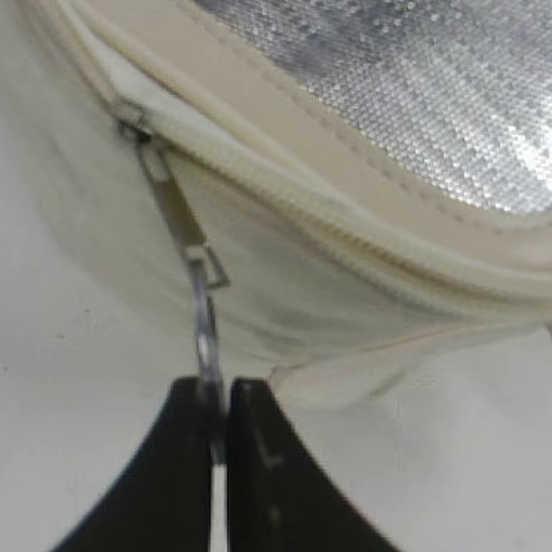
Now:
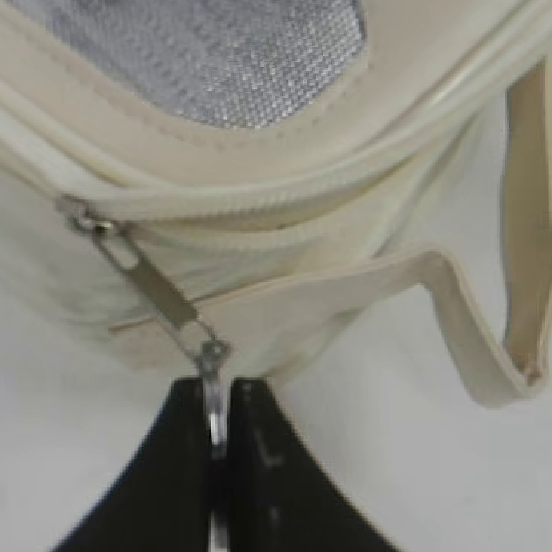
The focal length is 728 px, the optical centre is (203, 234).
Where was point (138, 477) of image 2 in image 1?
on the gripper
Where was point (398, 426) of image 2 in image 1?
[502, 488]
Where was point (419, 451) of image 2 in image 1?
[521, 516]
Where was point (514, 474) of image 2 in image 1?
out of view
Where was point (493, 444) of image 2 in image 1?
out of view
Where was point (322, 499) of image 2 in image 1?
on the gripper
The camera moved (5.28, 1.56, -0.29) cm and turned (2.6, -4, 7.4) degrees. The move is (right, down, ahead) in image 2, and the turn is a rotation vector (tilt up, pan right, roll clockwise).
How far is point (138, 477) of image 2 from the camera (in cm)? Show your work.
In image 1: it moves with the camera, so can't triangulate
Depth by eye ~ 8.7 cm
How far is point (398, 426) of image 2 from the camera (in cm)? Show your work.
In image 1: (502, 488)
Lens distortion: small
With the camera's turn undone = (502, 488) rotated by (-2.6, 4, -7.4) degrees = (603, 489)
Shift in x = 603 - 398 = 205 px
Pixels from centre = 603 - 203 = 400 px
Depth = (focal length * move right - pixels from centre * move ahead) / shift = (728 * 5.28 - 400 * (-0.29)) / 205 = (3843.84 - (-116)) / 205 = 3959.84 / 205 = 19.3 cm
